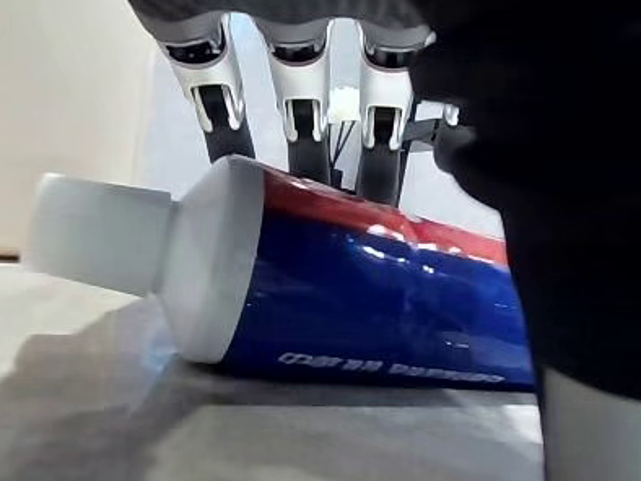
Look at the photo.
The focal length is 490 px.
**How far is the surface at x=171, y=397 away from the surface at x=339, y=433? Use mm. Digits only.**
30

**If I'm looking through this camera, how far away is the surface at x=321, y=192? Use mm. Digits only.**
107

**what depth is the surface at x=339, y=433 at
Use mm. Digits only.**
87

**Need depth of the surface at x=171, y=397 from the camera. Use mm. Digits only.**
89

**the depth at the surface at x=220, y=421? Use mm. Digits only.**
84

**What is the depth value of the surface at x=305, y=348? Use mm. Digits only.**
99

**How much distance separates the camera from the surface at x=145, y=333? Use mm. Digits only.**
115

